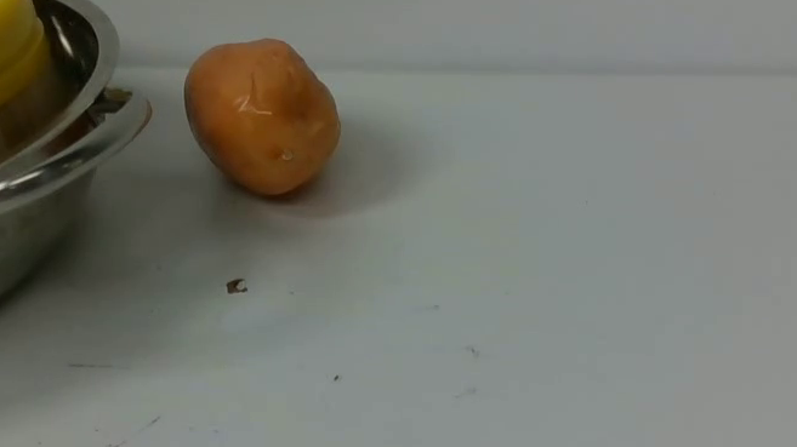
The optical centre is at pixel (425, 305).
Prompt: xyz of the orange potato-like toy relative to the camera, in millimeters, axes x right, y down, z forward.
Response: [-65, -73, 445]

